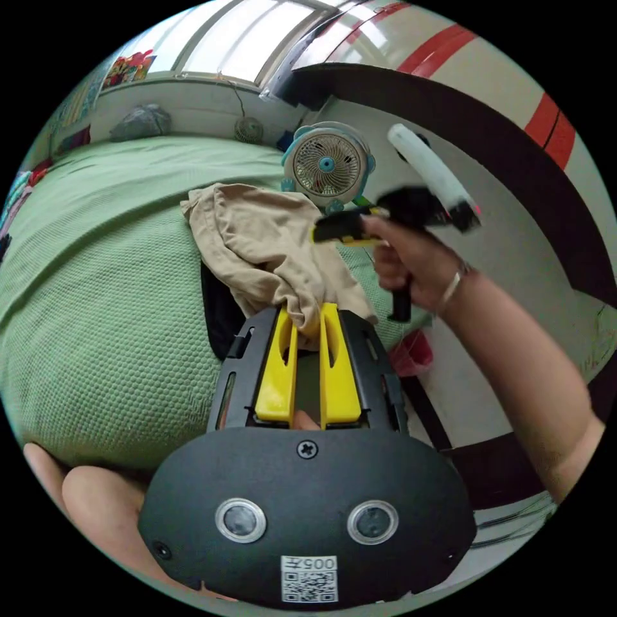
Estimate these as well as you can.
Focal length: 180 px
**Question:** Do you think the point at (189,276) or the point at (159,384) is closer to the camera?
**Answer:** The point at (159,384)

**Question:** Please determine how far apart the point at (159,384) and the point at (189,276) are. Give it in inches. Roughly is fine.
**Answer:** About 6 inches

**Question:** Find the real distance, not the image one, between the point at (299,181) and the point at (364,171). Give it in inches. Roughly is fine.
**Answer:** About 9 inches

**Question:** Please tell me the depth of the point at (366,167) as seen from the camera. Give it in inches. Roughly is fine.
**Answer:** About 20 inches

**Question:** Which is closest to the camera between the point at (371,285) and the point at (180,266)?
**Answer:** The point at (180,266)

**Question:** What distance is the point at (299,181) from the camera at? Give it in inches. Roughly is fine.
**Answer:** About 21 inches

